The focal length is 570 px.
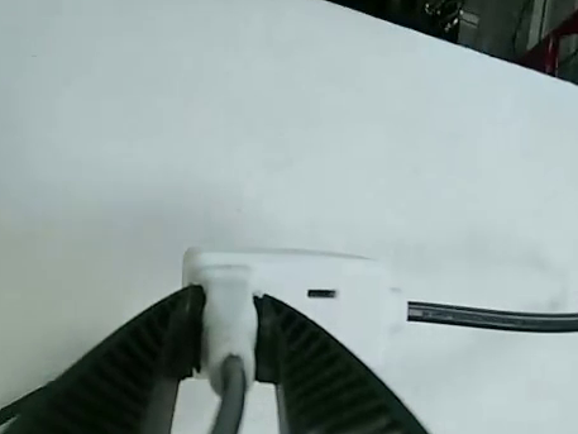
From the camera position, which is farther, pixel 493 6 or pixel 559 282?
pixel 493 6

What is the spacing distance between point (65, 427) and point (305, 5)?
24.4cm

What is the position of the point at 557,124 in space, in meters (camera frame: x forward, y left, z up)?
(0.285, -0.125, 0.043)

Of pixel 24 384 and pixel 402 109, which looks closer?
pixel 24 384

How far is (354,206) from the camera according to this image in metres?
0.247

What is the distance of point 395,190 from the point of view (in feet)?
0.836

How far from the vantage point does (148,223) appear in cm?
22.4

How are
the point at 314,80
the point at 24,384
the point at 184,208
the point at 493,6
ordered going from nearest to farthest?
the point at 24,384 → the point at 184,208 → the point at 314,80 → the point at 493,6

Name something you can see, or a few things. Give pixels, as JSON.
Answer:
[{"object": "socket", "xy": [333, 281]}, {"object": "plug", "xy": [225, 329]}]

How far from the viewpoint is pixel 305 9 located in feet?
0.933

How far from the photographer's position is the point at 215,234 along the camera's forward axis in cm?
22.8

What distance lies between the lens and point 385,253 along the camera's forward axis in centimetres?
24.1

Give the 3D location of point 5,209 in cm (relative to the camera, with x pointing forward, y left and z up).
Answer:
(21.5, 11.0, 0.3)

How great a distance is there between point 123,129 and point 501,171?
169 mm

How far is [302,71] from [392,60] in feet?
0.145

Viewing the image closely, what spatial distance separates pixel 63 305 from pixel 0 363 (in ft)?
0.094

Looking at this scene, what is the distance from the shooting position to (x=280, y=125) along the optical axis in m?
0.255

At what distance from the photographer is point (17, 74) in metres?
0.241
